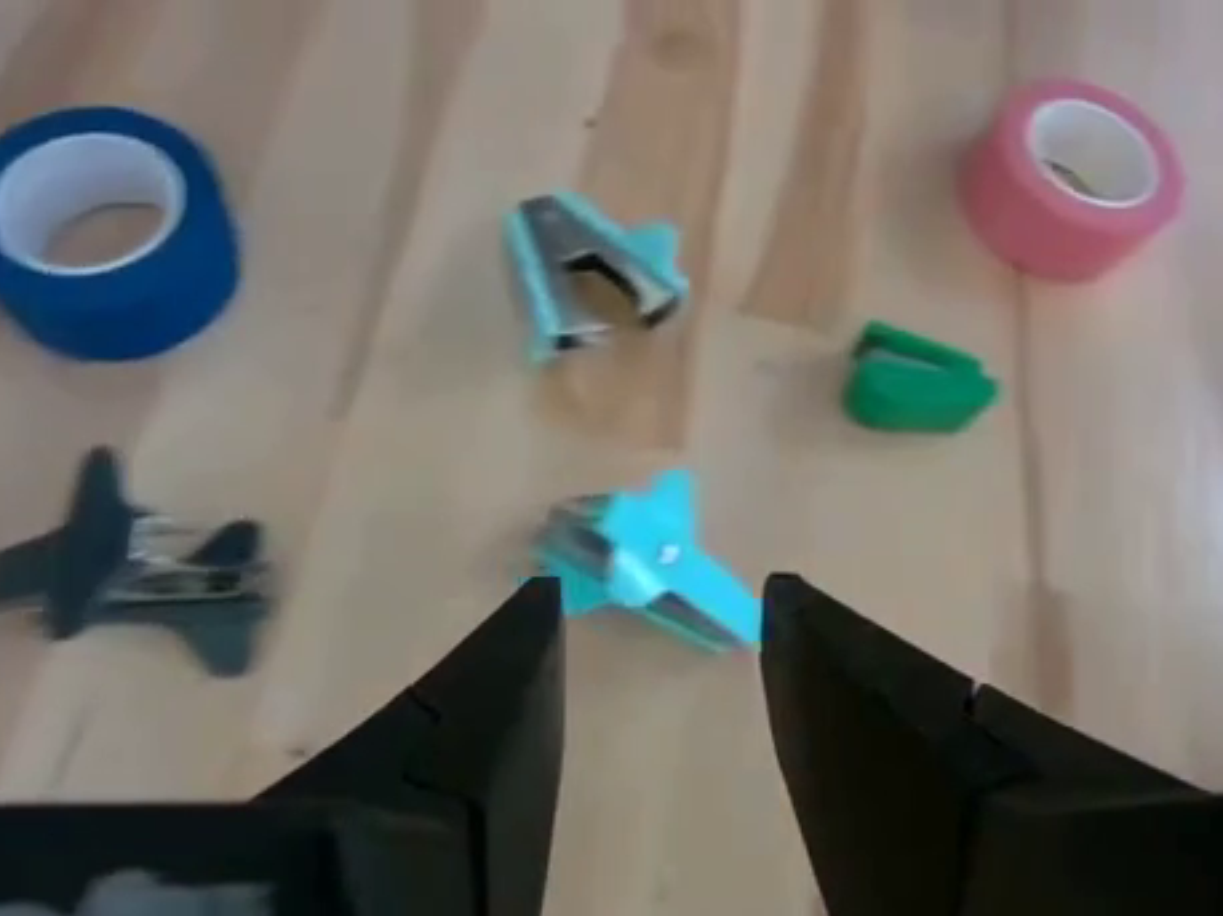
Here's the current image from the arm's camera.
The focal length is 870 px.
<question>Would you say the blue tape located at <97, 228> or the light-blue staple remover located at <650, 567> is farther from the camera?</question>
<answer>The blue tape</answer>
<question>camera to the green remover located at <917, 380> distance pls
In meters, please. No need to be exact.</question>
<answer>Around 0.24 m</answer>
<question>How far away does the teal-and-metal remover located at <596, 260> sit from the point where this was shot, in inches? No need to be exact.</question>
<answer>Around 9 in</answer>
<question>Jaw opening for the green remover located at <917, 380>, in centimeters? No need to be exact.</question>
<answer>Around 3 cm</answer>
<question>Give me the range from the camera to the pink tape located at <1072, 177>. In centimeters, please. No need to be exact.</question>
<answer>Around 28 cm</answer>
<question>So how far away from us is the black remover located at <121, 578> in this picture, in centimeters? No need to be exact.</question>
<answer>Around 16 cm</answer>
